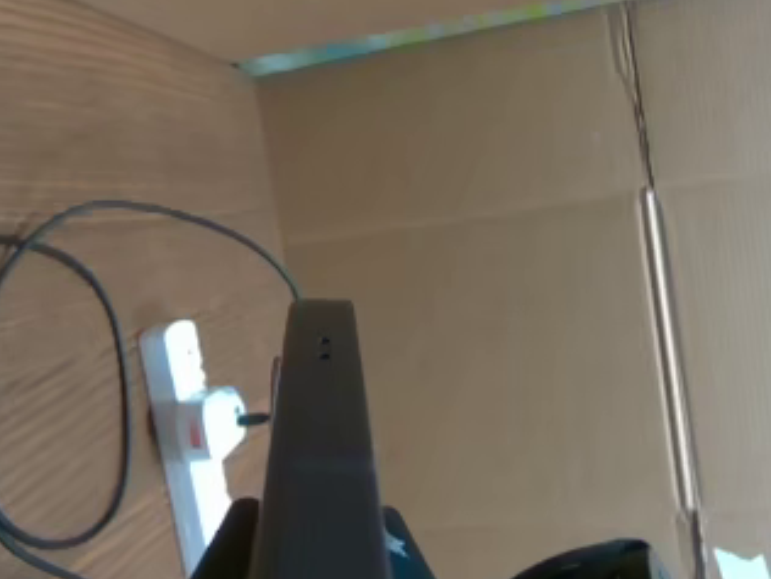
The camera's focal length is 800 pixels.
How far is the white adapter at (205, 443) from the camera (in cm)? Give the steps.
Physical size ≈ 6.2 cm
Edges: (162, 452), (241, 437)
Size in pixels = √((241 - 162)² + (452 - 437)²) = 80 px
Distance = focal length · physical size / size in pixels = 800 · 6.2 / 80 = 62.0 cm
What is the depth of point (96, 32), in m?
0.62
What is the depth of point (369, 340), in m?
0.99
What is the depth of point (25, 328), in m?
0.48
